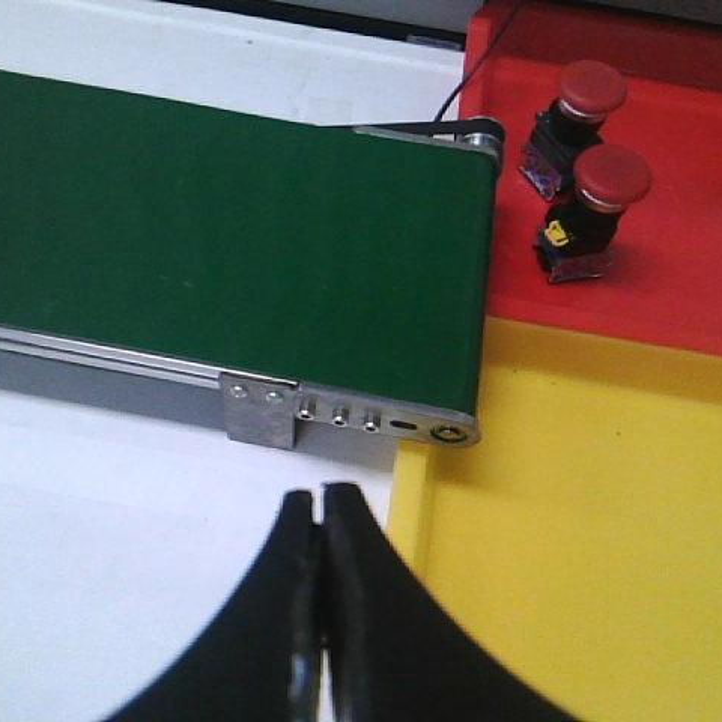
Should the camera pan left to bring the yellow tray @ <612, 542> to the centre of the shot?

no

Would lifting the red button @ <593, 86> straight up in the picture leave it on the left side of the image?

no

